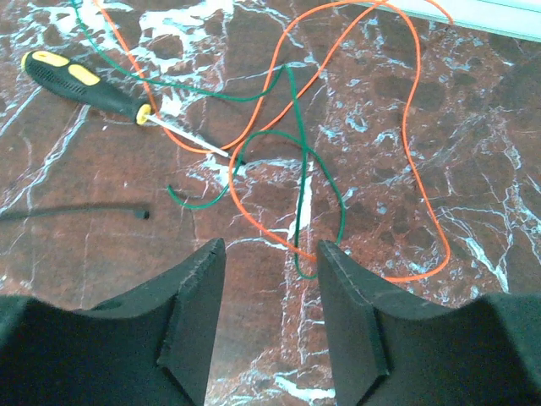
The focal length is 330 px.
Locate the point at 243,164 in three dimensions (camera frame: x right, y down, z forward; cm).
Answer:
(-2.0, -2.8, 22.6)

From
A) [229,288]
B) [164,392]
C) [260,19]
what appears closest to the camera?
[164,392]

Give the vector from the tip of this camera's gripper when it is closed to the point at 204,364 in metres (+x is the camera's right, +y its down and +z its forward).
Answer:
(-0.016, 0.032, -0.046)

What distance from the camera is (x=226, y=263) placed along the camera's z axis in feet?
0.725

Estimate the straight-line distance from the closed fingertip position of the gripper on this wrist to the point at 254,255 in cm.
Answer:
7.5

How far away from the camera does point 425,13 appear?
0.794ft

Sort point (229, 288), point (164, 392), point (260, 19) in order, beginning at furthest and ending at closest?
1. point (260, 19)
2. point (229, 288)
3. point (164, 392)

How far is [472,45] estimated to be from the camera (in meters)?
0.240

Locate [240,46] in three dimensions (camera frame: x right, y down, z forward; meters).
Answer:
(-0.023, -0.115, 0.238)

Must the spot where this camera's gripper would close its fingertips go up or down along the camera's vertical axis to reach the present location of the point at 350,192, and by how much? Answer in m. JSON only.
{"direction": "up", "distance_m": 0.027}

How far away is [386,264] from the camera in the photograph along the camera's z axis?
8.73 inches

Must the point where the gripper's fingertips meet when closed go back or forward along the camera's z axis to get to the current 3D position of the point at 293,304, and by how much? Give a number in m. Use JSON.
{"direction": "forward", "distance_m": 0.069}

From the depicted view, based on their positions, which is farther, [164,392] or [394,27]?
[394,27]

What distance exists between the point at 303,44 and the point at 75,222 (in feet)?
0.665

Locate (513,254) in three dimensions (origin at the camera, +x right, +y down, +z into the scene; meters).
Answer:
(0.164, 0.033, 0.223)

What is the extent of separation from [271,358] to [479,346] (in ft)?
0.646

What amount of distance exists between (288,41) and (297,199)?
11.6 centimetres

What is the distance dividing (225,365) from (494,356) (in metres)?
0.206

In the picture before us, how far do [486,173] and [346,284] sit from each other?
194mm

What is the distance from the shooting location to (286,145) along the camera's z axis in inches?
9.06

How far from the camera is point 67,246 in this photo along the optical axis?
22.1 centimetres

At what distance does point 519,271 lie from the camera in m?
0.222

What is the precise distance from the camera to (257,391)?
212mm

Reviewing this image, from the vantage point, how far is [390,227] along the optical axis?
0.737 ft

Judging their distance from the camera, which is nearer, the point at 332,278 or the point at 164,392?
the point at 164,392

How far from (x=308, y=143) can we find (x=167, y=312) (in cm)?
18.0
